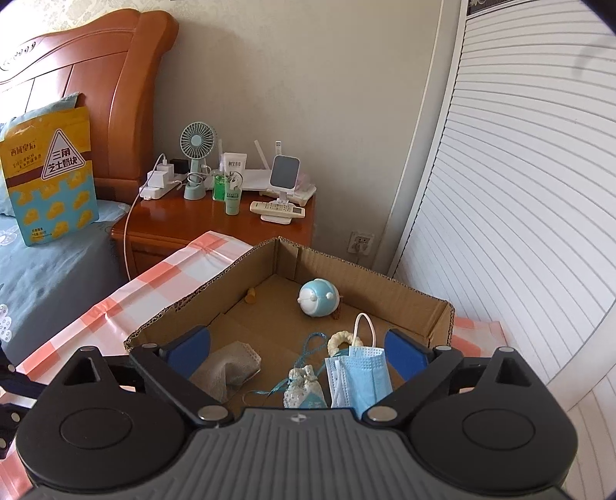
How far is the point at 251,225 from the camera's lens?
651mm

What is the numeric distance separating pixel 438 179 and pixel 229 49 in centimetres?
72.7

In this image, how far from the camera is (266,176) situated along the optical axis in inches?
31.49

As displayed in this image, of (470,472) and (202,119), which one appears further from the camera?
(202,119)

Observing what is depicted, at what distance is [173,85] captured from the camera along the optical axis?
719 mm

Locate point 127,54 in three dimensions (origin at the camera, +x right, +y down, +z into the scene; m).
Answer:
(-0.494, -0.599, 0.542)

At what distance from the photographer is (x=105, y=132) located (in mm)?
617

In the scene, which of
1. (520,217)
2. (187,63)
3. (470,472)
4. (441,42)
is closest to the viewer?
(470,472)

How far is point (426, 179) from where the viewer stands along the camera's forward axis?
2.626 feet

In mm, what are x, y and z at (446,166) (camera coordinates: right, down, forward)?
(396, -264, 674)

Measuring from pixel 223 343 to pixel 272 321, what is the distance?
2.66 inches

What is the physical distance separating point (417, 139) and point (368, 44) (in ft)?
1.09

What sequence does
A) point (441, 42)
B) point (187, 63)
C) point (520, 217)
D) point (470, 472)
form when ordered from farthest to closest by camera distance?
point (187, 63)
point (441, 42)
point (520, 217)
point (470, 472)

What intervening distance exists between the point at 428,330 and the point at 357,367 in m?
0.17

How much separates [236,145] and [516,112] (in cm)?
77.9

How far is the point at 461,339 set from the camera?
14.01 inches

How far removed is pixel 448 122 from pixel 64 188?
1.02 m

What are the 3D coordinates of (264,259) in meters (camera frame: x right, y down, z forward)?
(-0.047, -0.006, 0.374)

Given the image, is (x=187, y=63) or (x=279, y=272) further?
(x=187, y=63)

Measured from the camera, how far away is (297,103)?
0.76 m

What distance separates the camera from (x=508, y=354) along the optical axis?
79 millimetres

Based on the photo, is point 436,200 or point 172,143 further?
point 172,143

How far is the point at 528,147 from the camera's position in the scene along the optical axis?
34.9 cm
